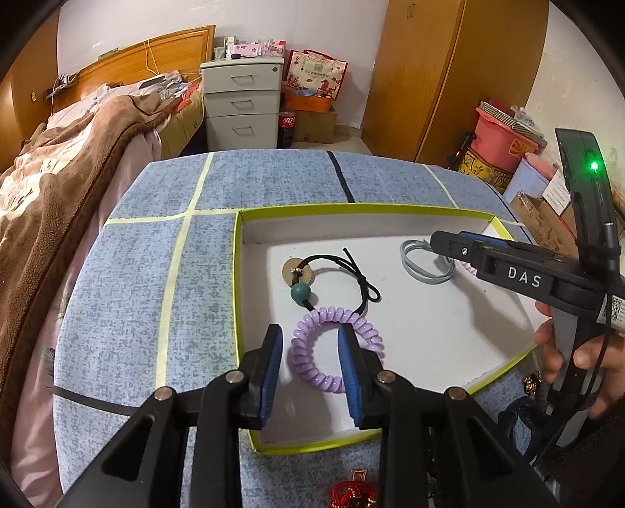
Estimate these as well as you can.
distance from the spot at (363, 416) to the spot at (431, 88)? [mm] approximately 1123mm
Nearer to camera: the spot at (466, 345), or the spot at (420, 168)? the spot at (466, 345)
What is the distance between the camera and the spot at (363, 416)? [mm] approximately 64mm
Depth reading at the spot at (163, 94)? [mm] approximately 794mm
The spot at (464, 196) vs the spot at (431, 88): is the first one nearer the camera? yes
From the spot at (499, 269), how far is the spot at (420, 168)? [mm] approximately 267mm
Is the spot at (499, 269) nearer than 40mm to the camera or not? no
Distance from the spot at (464, 196) to the spot at (163, 94)? [mm] approximately 1326mm
